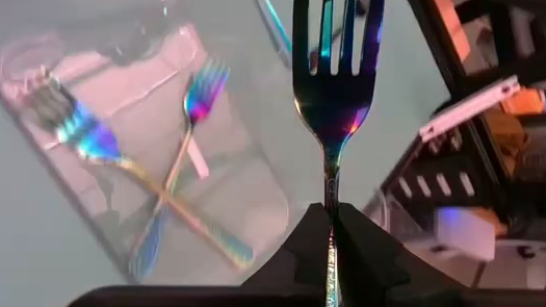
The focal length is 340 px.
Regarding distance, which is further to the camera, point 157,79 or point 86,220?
point 157,79

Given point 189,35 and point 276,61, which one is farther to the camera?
point 276,61

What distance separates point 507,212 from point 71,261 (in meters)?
0.68

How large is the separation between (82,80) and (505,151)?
1118mm

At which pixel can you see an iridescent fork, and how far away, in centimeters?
[334, 97], 10.2 centimeters

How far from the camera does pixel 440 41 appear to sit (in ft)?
1.75

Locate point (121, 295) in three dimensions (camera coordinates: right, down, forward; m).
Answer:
(-0.016, 0.015, 0.036)

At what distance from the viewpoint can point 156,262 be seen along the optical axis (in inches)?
10.47

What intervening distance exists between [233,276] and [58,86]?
200 mm

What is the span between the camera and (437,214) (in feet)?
2.32

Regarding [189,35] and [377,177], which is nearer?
[189,35]

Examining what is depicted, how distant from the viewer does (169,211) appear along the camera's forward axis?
276 mm

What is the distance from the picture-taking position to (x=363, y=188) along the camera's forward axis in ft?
1.33

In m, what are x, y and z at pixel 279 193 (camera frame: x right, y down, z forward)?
(0.007, 0.039, 0.337)

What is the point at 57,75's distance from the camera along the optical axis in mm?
247

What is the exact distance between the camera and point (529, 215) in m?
0.56

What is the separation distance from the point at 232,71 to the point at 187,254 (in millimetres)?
170

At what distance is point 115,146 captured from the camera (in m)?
0.26
